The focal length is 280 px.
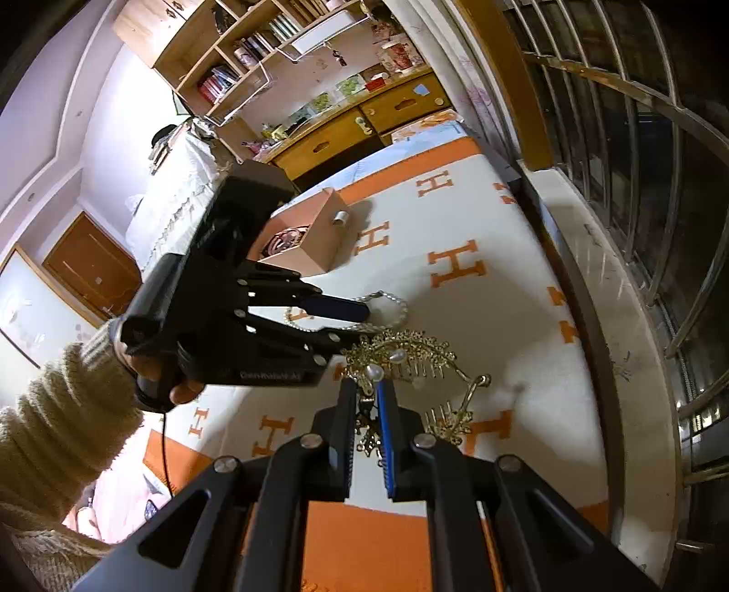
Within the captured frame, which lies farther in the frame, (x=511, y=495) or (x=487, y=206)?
(x=487, y=206)

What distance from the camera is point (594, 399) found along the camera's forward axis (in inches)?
4.38

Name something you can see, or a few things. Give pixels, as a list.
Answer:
- marble sill (606, 319)

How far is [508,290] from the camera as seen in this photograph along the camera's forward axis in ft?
0.59

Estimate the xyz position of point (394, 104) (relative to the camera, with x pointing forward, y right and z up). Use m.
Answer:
(0.867, 0.113, 0.821)

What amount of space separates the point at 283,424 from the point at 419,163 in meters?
0.39

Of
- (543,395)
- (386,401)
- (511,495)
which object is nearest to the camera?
(511,495)

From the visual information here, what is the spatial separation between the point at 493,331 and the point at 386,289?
110 mm

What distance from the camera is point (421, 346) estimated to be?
0.480 feet

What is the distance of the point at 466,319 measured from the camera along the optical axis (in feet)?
0.62

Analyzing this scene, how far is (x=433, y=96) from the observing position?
0.81m

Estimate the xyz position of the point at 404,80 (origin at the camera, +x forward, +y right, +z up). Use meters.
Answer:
(0.773, 0.147, 0.885)

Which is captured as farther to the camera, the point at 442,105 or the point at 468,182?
the point at 442,105

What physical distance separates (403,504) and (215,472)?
12.3 cm

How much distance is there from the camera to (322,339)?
17.1 cm

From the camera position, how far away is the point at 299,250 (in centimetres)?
30.1

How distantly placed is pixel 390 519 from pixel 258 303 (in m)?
0.18

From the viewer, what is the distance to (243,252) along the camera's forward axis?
11.4 cm
